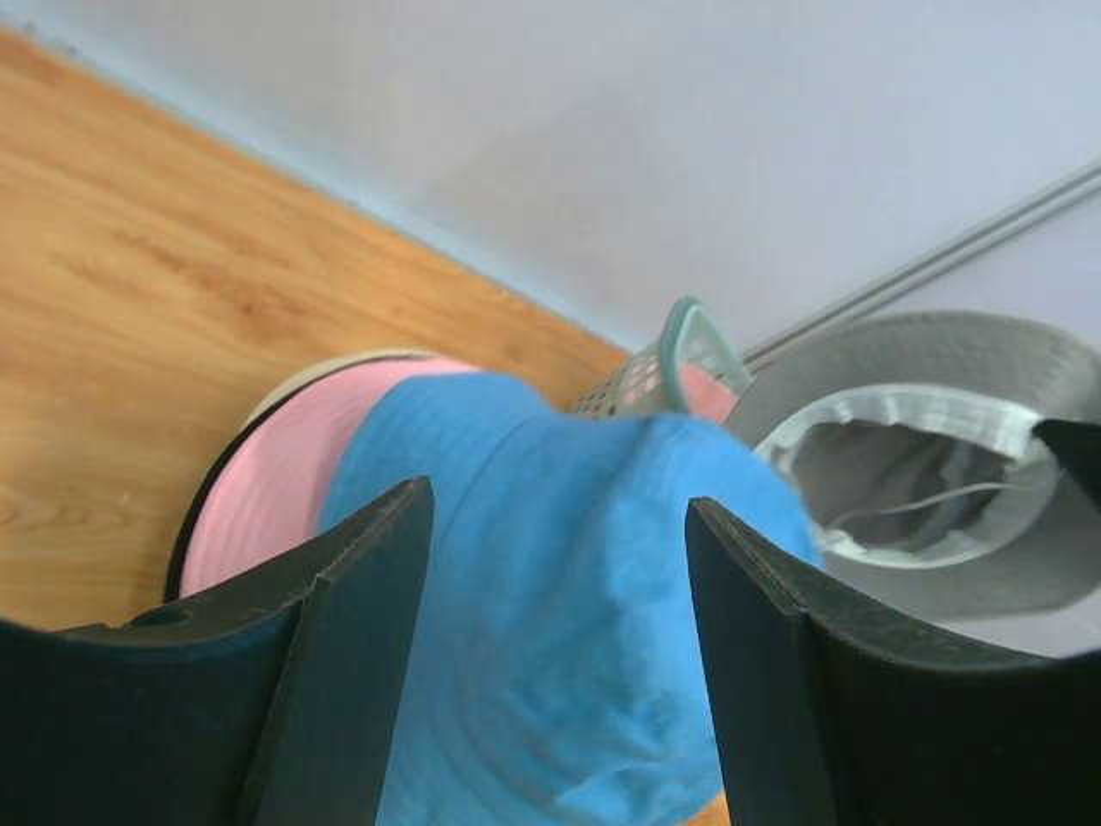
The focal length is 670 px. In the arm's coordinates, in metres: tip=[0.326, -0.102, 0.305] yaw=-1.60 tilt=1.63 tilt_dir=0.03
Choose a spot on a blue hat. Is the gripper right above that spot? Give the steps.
Blue hat: pixel (556, 706)
Spot straight below the gripper: (93, 772)
Offset right in the picture ≈ 0.065 m
Offset up in the picture ≈ -0.009 m, after correcting for the viewing angle (in raw pixels, the point is above the landing spot)
Picture right, in the arm's axes = (cos(yaw), sin(yaw)) = (cos(-1.60), sin(-1.60)) = (-0.029, -1.000)
Picture up, in the arm's axes = (-sin(yaw), cos(yaw)) = (1.000, -0.029)
Move = offset right × picture right + offset up × picture up = 0.065 × (-0.029, -1.000) + (-0.009) × (1.000, -0.029) = (-0.011, -0.065) m
Goal = tip + move = (0.326, -0.102) + (-0.011, -0.065) = (0.315, -0.167) m
Distance to move = √((-0.011)² + (-0.065)²) = 0.066 m
Lined up (within 0.02 m)? 0.066 ≥ 0.02, so no
